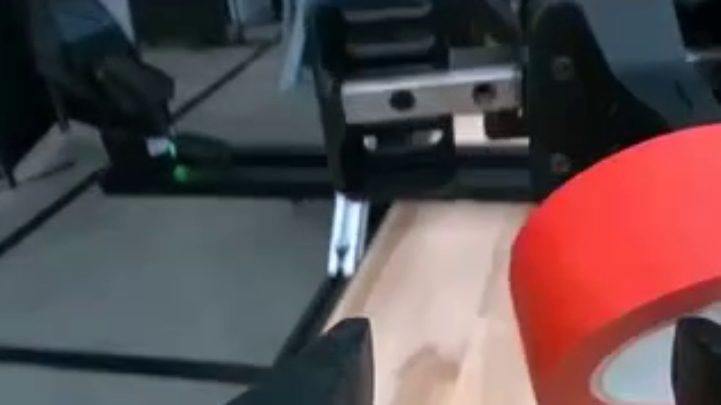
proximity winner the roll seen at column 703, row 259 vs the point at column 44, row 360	roll seen at column 703, row 259
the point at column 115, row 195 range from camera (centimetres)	72.2
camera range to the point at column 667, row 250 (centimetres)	9.6
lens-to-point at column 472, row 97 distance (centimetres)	17.8
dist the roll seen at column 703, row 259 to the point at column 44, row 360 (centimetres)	212.1
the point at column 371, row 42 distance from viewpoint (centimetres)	17.9
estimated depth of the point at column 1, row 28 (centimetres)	302.6
